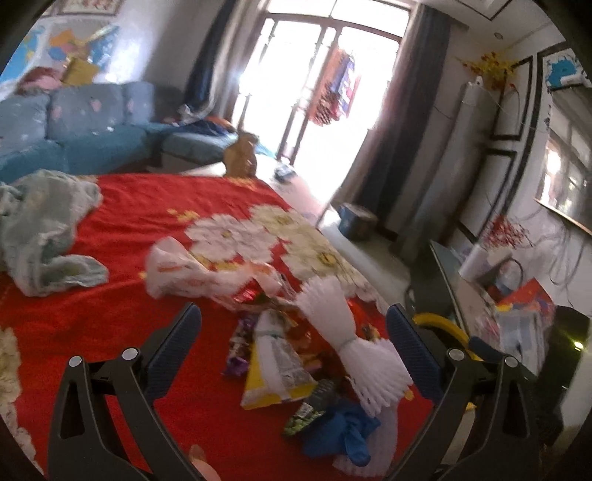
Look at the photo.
Does the red cloth at (148, 207) fall at a range of less than 20 centimeters from the camera? (Y/N)
N.
Find the depth of the surface at (195, 294). [cm] Number only.
25.0
Estimate the camera's range to the surface at (275, 376). [cm] Number only.
17.5
what is distance between the surface at (452, 175) and the red cloth at (148, 207)
[cm] Number only.
195.2
For this image, determine the depth of the surface at (452, 175). [cm] Number only.
144.7
